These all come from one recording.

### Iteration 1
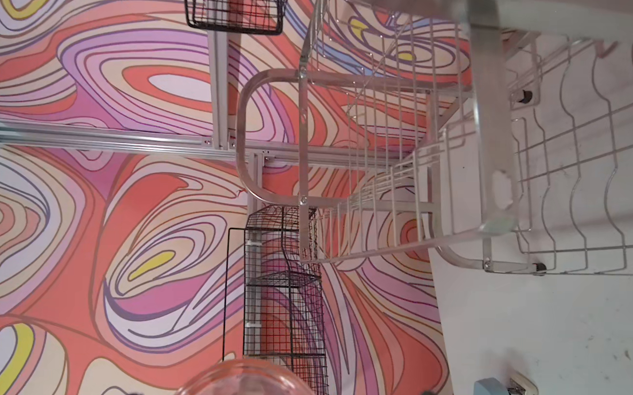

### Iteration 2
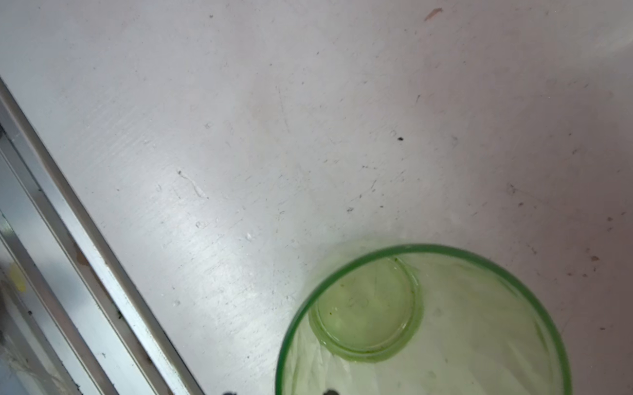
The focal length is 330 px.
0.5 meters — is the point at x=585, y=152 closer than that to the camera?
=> Yes.
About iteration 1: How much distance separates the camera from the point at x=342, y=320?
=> Roughly 0.679 meters.
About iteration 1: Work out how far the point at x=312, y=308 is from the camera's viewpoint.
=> It's about 0.663 meters away.
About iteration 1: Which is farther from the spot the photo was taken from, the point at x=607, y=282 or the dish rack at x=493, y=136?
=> Looks like the point at x=607, y=282.
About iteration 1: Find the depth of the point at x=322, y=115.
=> 0.725 meters from the camera.
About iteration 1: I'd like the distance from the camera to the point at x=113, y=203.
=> Roughly 0.655 meters from the viewpoint.
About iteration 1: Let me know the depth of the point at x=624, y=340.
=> It's 0.377 meters away.
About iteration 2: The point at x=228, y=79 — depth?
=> 0.182 meters from the camera.
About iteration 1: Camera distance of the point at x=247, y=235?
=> Close to 0.669 meters.
